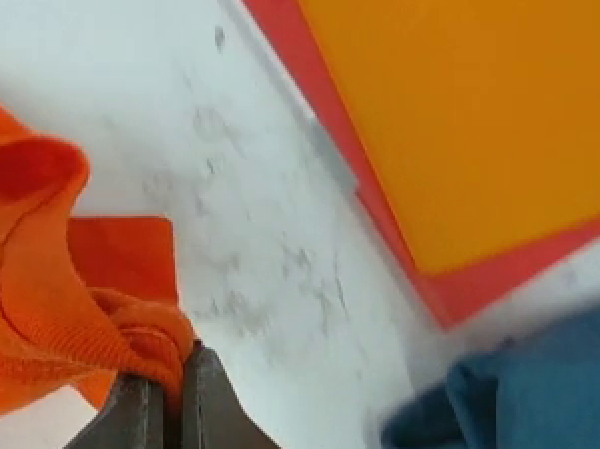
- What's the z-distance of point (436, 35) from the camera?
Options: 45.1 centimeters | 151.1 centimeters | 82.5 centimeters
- 45.1 centimeters
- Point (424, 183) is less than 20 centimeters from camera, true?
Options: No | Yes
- No
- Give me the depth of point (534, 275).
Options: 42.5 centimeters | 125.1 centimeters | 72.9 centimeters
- 42.5 centimeters
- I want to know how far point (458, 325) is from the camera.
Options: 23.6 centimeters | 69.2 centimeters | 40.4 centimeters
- 40.4 centimeters
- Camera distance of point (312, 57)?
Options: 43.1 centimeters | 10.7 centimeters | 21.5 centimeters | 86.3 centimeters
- 43.1 centimeters
